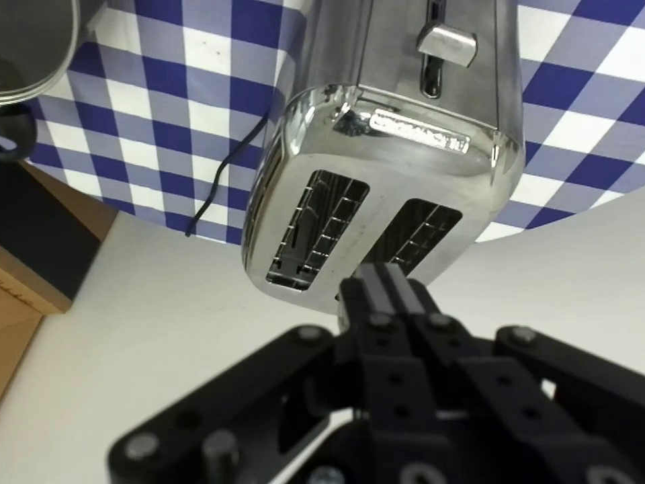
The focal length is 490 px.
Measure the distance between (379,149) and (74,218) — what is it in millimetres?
931

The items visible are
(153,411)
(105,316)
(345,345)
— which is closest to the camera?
(345,345)

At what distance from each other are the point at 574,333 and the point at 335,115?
1.715 feet

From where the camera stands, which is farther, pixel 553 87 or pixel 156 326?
pixel 156 326

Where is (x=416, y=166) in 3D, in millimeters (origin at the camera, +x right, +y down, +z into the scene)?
(51, -42, 278)

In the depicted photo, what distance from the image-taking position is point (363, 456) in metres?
0.087

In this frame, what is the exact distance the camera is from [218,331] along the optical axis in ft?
2.723

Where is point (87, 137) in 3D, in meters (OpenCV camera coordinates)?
(-0.281, -0.125, 0.569)

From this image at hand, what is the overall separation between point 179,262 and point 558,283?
659mm

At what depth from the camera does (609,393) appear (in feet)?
0.356

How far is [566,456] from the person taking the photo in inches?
3.13

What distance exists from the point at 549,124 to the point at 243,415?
0.458 metres

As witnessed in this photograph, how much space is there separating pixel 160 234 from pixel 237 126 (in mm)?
581

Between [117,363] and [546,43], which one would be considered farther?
[117,363]

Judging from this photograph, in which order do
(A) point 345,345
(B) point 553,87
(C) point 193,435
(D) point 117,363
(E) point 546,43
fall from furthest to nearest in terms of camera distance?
(D) point 117,363 > (B) point 553,87 > (E) point 546,43 > (A) point 345,345 > (C) point 193,435

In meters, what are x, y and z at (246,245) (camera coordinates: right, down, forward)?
(-0.058, 0.002, 0.375)

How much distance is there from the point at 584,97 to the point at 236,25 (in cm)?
30.6

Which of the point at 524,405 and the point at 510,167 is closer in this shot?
the point at 524,405

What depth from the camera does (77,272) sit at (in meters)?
1.008

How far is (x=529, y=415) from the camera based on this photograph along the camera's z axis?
92mm

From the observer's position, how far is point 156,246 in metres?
1.011

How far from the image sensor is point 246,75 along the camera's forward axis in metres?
0.470

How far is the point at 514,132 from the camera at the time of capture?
0.285m
